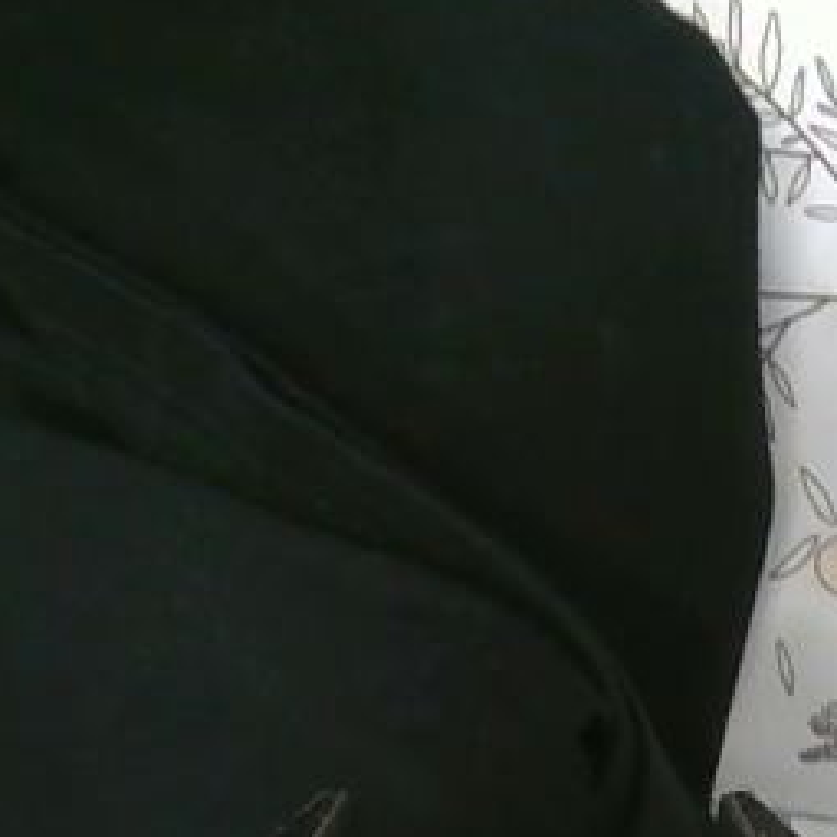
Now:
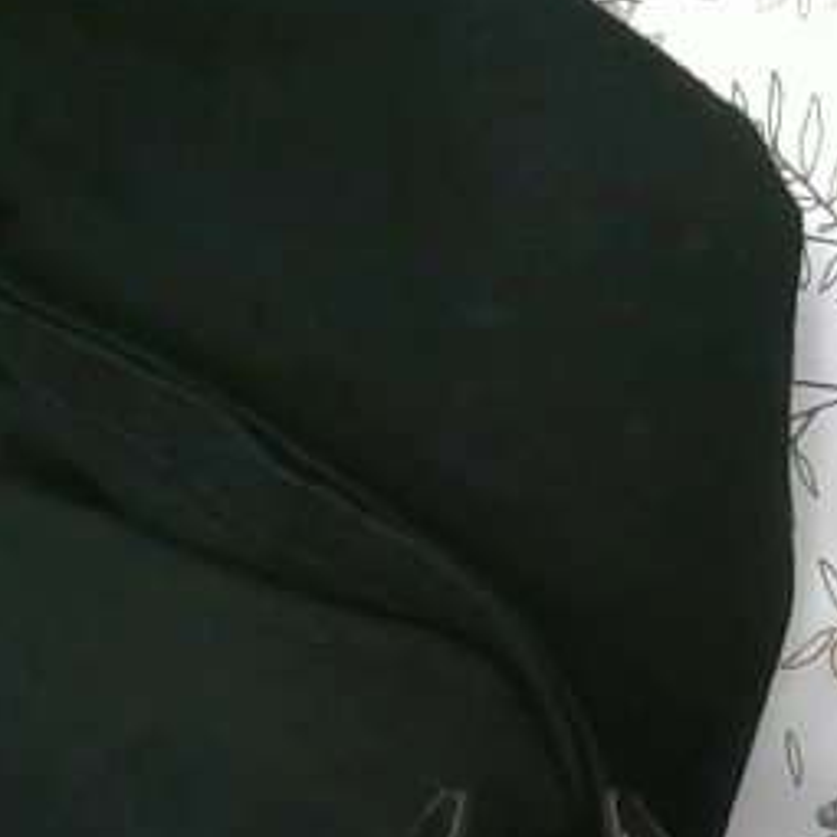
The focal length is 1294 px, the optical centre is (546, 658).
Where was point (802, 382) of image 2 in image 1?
[772, 294]
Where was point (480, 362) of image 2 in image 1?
[462, 291]
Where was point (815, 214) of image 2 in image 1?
[778, 128]
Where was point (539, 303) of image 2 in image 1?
[516, 230]
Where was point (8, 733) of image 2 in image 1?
[30, 680]
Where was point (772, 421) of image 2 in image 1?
[745, 335]
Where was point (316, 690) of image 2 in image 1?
[320, 622]
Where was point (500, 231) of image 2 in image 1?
[475, 162]
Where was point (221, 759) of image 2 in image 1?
[232, 694]
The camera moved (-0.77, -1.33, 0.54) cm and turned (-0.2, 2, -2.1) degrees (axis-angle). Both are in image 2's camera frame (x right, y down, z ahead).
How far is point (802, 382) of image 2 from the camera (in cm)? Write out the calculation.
Same point in image 1: (772, 294)
Lens distortion: small
Corrected for the turn = (772, 294) rotated by (0.2, -2, 2.1) degrees = (739, 299)
Parallax in y = 299 - 382 = -83 px
Pixels from centre = 299 - 658 = -359 px
Depth = (focal length × move down - pixels from centre × move ahead) / parallax = (1294 × (-1.33) - (-359) × 0.54) / (-83) = (-1721.02 - (-193.86)) / (-83) = -1527.16 / (-83) = 18.4 cm
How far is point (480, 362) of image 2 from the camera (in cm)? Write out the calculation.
Same point in image 1: (462, 291)
Lens distortion: small
Corrected for the turn = (462, 291) rotated by (0.2, -2, 2.1) degrees = (430, 281)
Parallax in y = 281 - 362 = -81 px
Pixels from centre = 281 - 658 = -377 px
Depth = (focal length × move down - pixels from centre × move ahead) / parallax = (1294 × (-1.33) - (-377) × 0.54) / (-81) = (-1721.02 - (-203.58)) / (-81) = -1517.44 / (-81) = 18.7 cm
